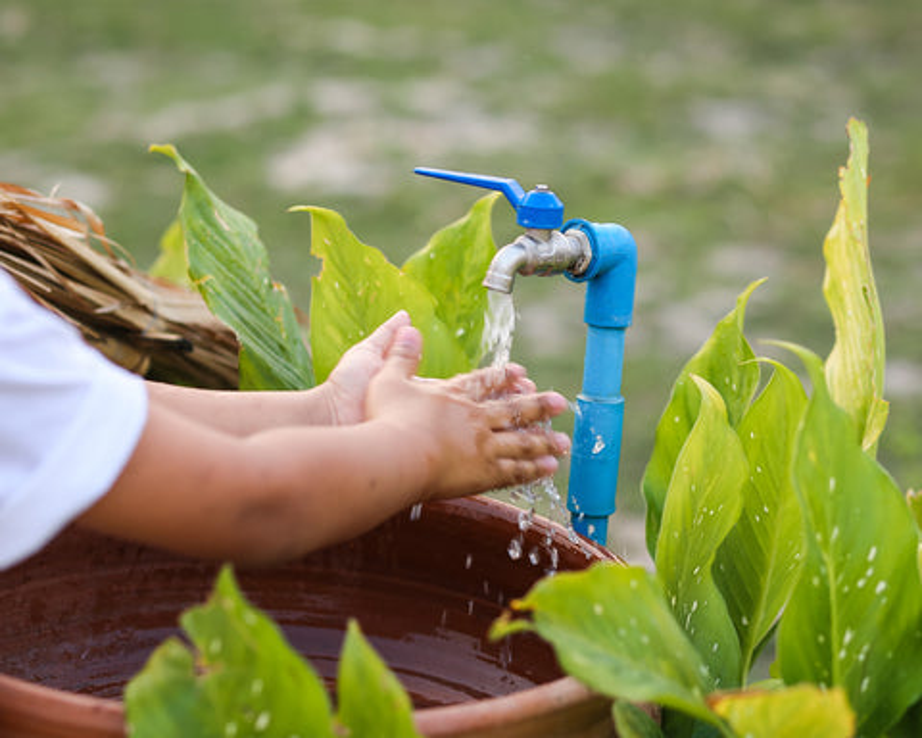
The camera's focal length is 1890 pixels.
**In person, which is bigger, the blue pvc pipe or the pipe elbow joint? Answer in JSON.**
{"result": "blue pvc pipe"}

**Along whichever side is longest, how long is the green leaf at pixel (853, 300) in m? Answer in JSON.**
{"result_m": 0.177}

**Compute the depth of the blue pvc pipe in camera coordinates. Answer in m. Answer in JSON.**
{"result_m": 1.042}

